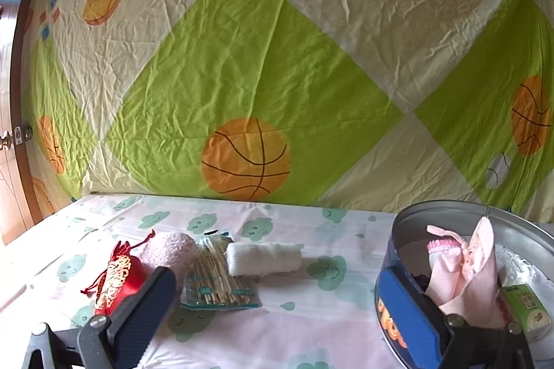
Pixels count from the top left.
Question: Which half of the frame is the worse place to drop a tool that must not touch the red pouch, left or right?
Answer: left

Question: Suppose the robot picks up the red pouch, then the white roll. Which way does its hand move between the picks, right or left?
Answer: right

